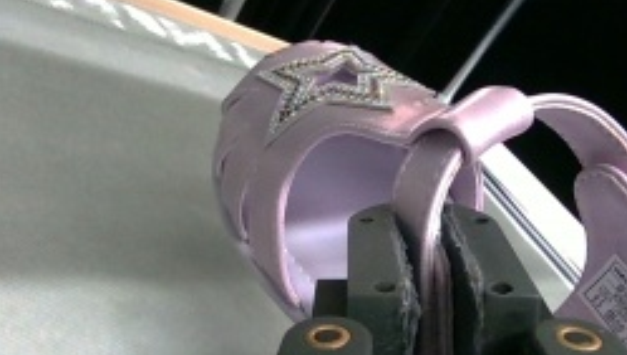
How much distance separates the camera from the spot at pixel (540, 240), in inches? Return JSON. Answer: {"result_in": 15.3}
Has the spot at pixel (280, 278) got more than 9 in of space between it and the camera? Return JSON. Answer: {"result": false}
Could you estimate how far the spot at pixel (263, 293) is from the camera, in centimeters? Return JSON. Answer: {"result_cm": 19.5}
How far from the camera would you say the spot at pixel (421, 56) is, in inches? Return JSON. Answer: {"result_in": 61.0}
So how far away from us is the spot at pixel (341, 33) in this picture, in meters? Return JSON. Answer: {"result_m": 1.649}
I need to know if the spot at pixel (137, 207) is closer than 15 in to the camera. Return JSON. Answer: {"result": true}
